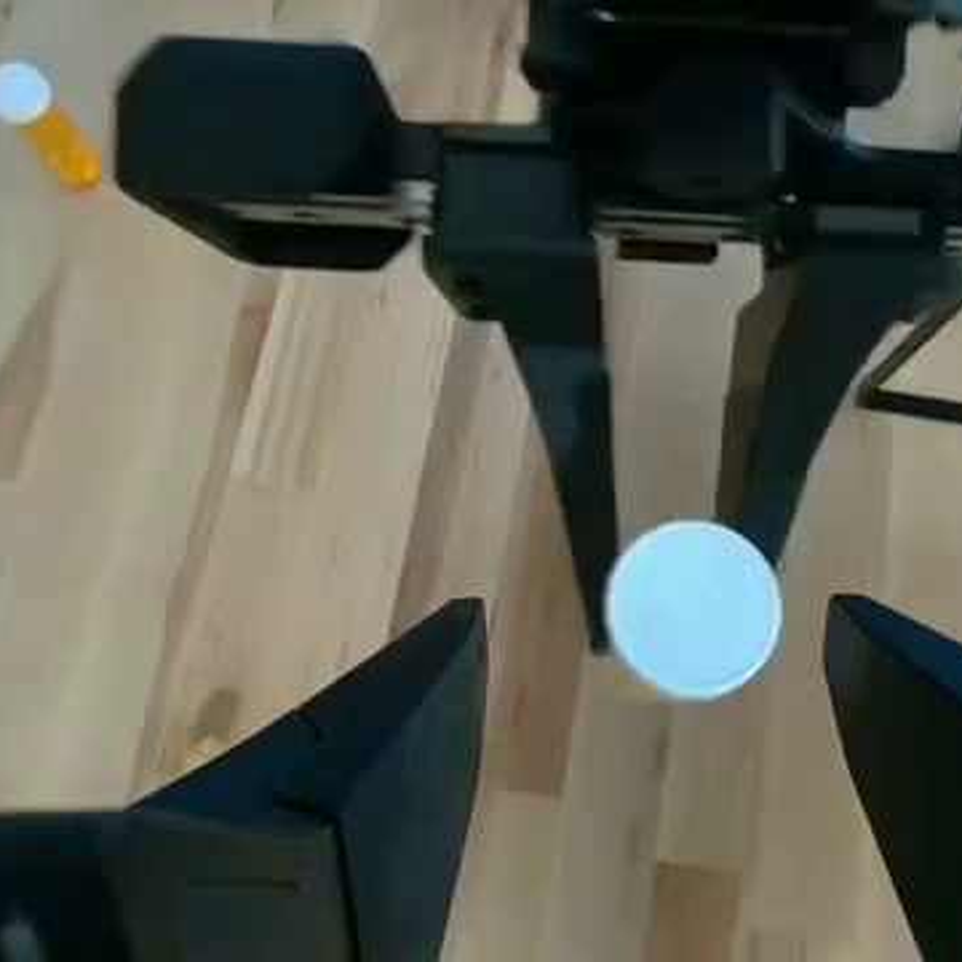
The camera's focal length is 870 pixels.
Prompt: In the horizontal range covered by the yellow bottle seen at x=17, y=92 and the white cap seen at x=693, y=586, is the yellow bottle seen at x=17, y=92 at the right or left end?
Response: left

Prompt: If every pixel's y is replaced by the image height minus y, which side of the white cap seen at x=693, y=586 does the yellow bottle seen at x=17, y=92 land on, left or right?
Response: left

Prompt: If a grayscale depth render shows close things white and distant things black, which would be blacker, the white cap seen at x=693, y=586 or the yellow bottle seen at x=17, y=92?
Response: the yellow bottle

